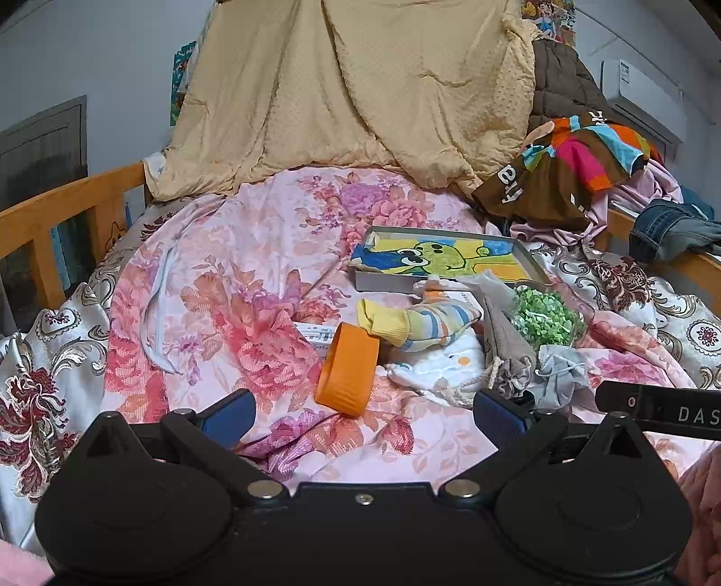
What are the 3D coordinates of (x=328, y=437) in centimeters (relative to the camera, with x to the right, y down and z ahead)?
(-3.0, 10.2, 26.2)

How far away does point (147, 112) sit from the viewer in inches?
39.63

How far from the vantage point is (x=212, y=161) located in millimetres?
840

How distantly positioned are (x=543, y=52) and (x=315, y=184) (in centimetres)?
87.8

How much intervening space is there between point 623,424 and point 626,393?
0.096m

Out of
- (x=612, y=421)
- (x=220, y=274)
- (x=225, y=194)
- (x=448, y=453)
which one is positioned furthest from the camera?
(x=225, y=194)

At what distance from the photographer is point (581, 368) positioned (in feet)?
1.142

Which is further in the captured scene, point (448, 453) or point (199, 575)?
point (448, 453)

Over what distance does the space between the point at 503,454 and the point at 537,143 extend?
0.987m

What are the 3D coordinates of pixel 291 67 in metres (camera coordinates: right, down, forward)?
(-0.235, -0.780, 0.851)

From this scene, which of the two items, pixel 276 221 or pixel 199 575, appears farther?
pixel 276 221

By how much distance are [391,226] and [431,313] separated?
50.4 cm

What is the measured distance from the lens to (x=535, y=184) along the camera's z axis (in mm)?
729

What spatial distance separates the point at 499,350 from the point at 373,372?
0.133 meters

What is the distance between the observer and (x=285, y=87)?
2.804 ft

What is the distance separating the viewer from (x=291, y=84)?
858 mm

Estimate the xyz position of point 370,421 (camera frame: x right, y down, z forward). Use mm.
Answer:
(4, 96, 286)

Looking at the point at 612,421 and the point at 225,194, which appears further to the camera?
the point at 225,194

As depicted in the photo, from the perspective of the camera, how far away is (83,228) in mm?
464

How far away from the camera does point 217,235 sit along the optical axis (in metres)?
0.474

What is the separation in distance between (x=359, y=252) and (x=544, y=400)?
0.439 m

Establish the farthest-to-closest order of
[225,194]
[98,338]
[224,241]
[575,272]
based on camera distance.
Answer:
[225,194] > [575,272] > [224,241] > [98,338]

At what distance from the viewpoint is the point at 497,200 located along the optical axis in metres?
0.824
